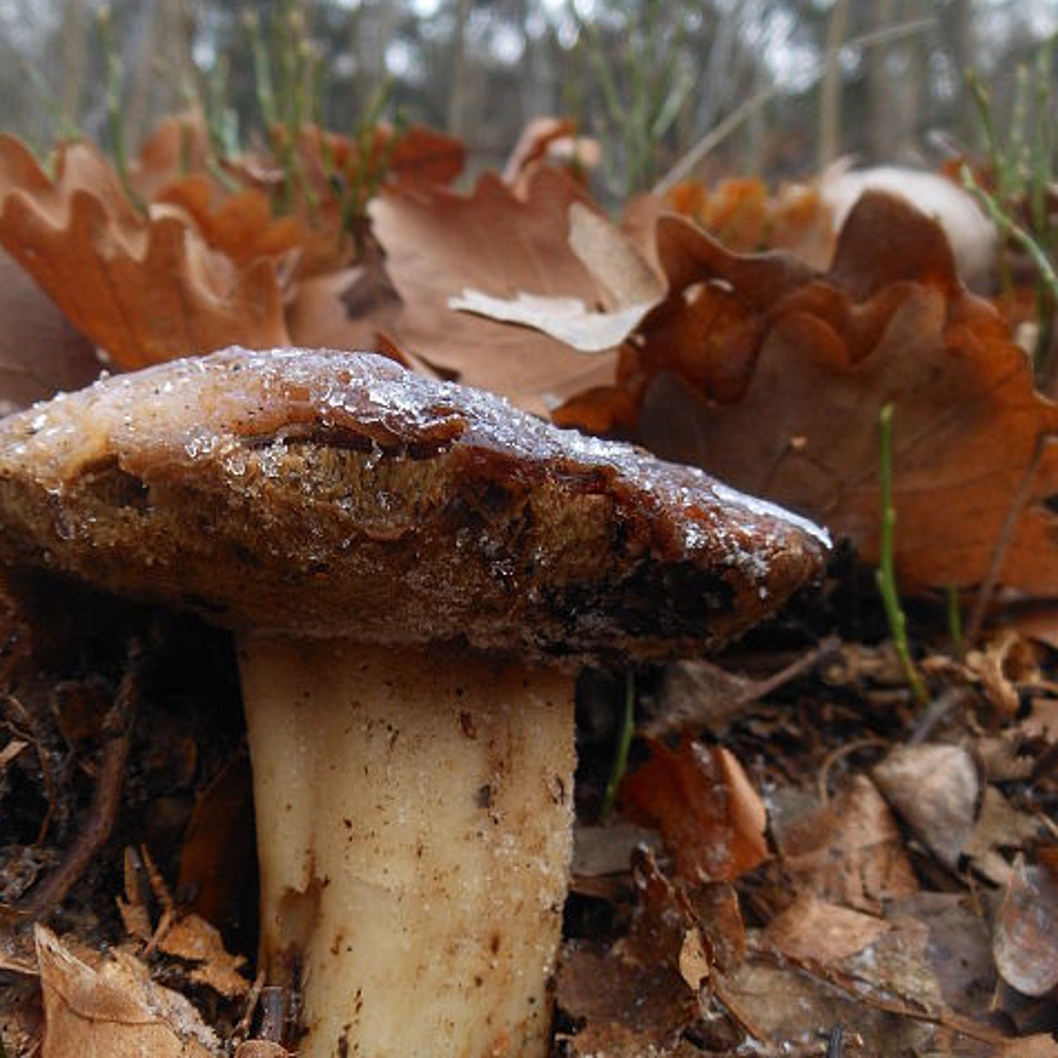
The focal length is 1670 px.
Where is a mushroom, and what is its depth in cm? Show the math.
Position in the image: (381, 651)
Opposite edges: (188, 364), (549, 1032)
Apparent size = √((549 − 188)² + (1032 − 364)²) = 759 px
True size ≈ 7.9 cm
Depth = focal length × true size / apparent size = 1670 × 7.9 / 759 = 17.4 cm
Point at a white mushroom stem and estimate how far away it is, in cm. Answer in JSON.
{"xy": [408, 856], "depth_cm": 18.5}
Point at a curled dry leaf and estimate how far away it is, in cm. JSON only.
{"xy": [110, 255], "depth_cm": 23.3}
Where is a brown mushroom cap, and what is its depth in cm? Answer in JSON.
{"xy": [366, 515], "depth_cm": 15.5}
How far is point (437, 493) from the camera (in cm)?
15.4
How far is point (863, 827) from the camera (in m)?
0.216
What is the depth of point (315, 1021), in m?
0.182
